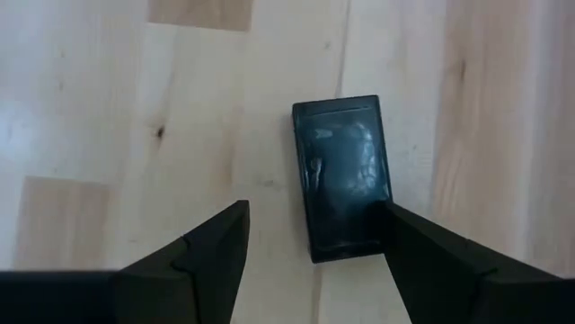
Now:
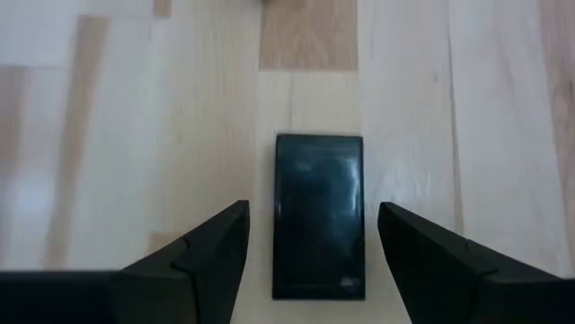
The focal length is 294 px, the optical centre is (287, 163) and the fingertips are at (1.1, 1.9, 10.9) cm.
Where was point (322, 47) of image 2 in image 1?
[215, 2]
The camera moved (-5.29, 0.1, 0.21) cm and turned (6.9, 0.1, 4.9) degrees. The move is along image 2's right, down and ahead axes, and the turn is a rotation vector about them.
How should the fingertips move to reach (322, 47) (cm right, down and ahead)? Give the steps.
Match in image 1: (215, 2)
Lens distortion: small
Corrected for the turn = (215, 2) rotated by (-6.9, -0.1, -4.9) degrees = (207, 52)
Parallax in x = 207 - 322 = -115 px
Pixels from centre = 207 - 287 = -80 px
Depth = (focal length * move right - pixels from centre * move ahead) / parallax = (294 * (-5.29) - (-80) * 0.21) / (-115) = (-1555.26 - (-16.8)) / (-115) = -1538.46 / (-115) = 13.4 cm
Right of the camera = (x - centre x) * depth / focal length = (322 - 287) * 13.4 / 294 = 1.6 cm
Down from the camera = (y - centre y) * depth / focal length = (47 - 163) * 13.4 / 294 = -5.3 cm
Offset = (right, down, depth) - fingertips = (1.6, -5.3, 13.4) - (1.1, 1.9, 10.9) = (0.5, -7.2, 2.5) cm
Would the fingertips close on that exact spot? no
